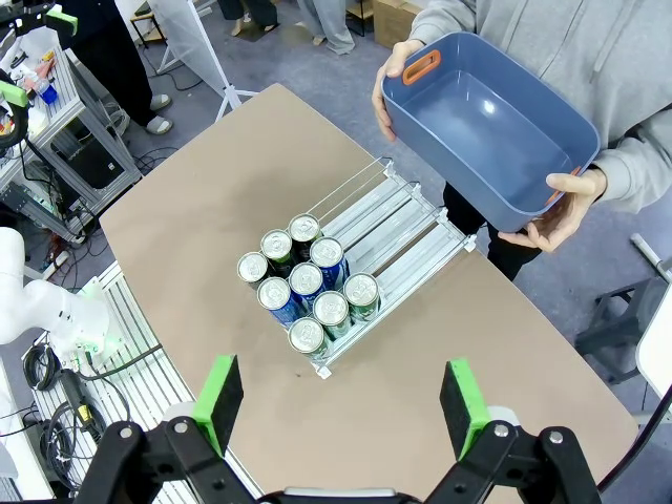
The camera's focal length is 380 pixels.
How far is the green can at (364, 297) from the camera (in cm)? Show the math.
Real size ≈ 4.9 cm
Endpoints: (345, 297), (379, 297)
Apparent size = 379 − 345 = 34 px
Depth = focal length × real size / apparent size = 380 × 4.9 / 34 = 54.8 cm
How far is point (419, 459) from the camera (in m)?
0.572
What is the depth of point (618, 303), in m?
1.440
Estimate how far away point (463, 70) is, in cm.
54.9
